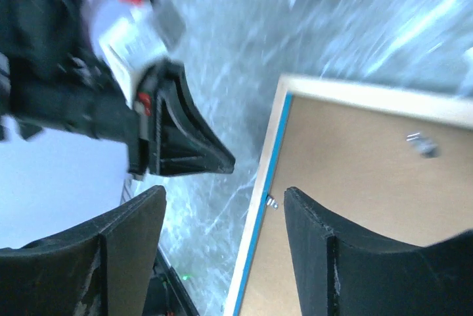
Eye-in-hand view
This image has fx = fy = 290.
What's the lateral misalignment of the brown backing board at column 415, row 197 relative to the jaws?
13.3cm to the right

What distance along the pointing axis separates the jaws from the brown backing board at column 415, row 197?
2.6cm

